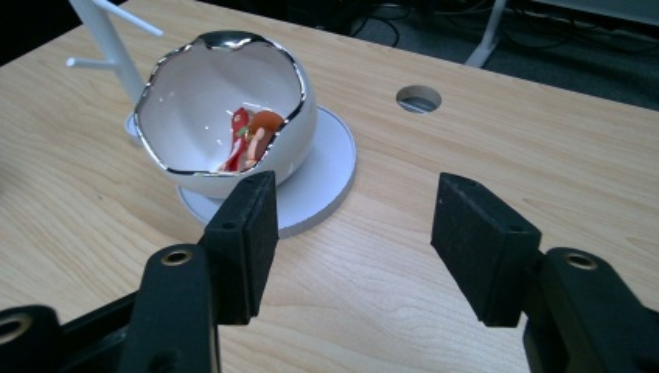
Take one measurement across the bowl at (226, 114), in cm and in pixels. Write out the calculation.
Actual span ≈ 13.0 cm
Edge pixels: (138, 137), (312, 89)
Span in the image = √((312 − 138)² + (137 − 89)²) = 180 px
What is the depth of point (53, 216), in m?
0.31
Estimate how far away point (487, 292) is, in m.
0.08
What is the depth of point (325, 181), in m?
0.29
